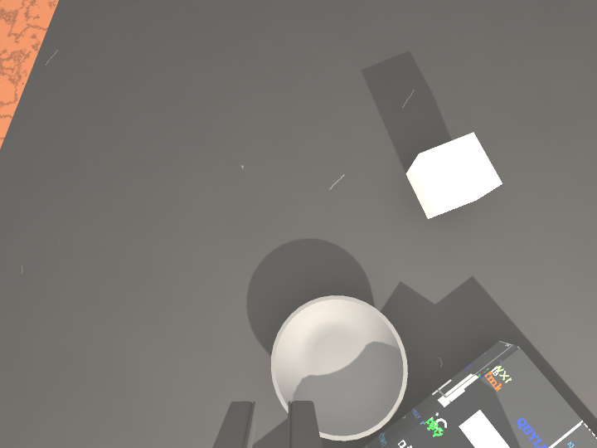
How far off are the gripper fingertips from the block at (452, 175)? Tell me briefly. Answer: Distance is 0.198 m.
Aligning with the surface at (513, 36). Lateral correction? Vertical correction? Tell me briefly. Answer: The offset is 0.214 m to the right and 0.231 m up.
In the tool frame, what's the up-or-down component of the offset to the surface at (443, 78) from the tool axis? Tell me briefly. Answer: 0.191 m up in the wrist view.
How much distance separates the camera from the surface at (513, 36)? Tell me briefly. Answer: Approximately 0.302 m.
Figure out whether the bowl at (341, 365) lies left or right of the hand. Tell me briefly. Answer: Easy: right.
The bowl at (341, 365) — depth? Tell me briefly. Answer: 0.255 m.
